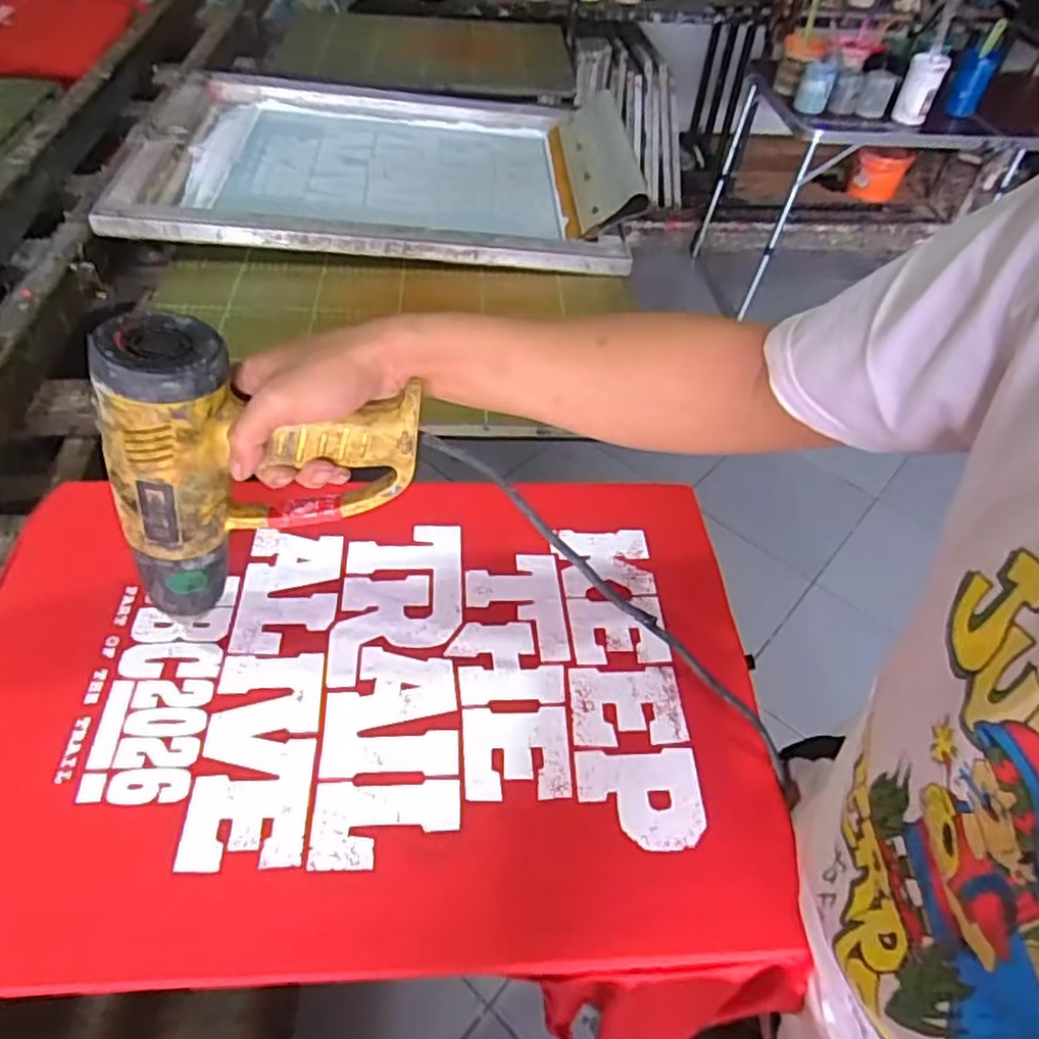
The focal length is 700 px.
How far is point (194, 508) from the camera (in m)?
0.436
